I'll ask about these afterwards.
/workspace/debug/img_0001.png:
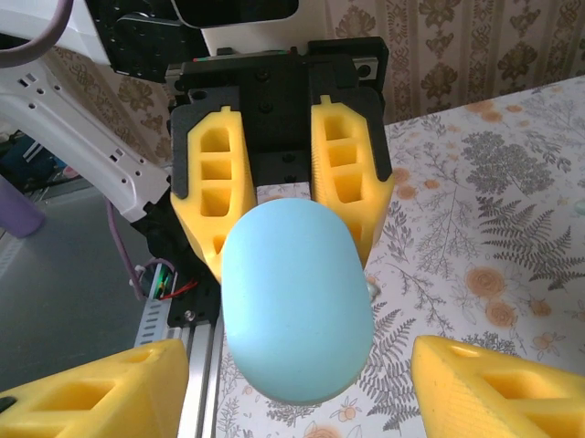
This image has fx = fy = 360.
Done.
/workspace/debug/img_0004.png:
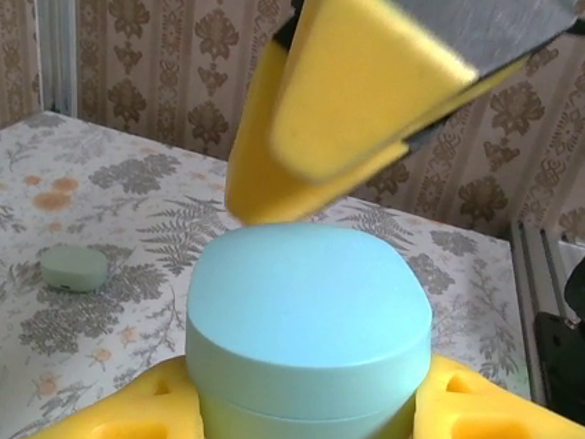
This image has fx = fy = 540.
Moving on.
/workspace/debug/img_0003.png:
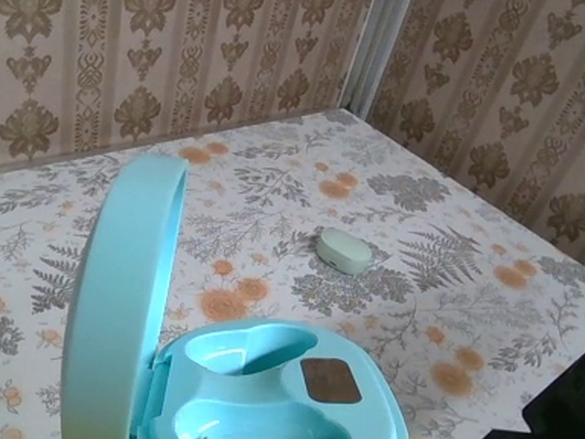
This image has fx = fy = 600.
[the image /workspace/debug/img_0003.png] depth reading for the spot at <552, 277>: 740 mm.
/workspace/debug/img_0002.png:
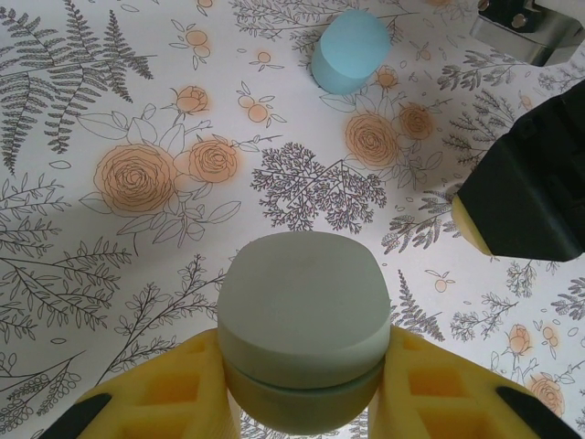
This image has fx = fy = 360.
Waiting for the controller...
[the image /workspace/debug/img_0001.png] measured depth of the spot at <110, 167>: 387 mm.
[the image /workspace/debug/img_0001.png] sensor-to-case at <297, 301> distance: 90 mm.
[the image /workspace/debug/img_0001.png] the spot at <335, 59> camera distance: 144 mm.
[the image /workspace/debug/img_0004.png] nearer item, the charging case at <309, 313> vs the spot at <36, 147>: The charging case at <309, 313>.
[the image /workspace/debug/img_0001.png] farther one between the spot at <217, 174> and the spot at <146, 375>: The spot at <217, 174>.
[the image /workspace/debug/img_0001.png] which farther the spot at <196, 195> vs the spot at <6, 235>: The spot at <6, 235>.
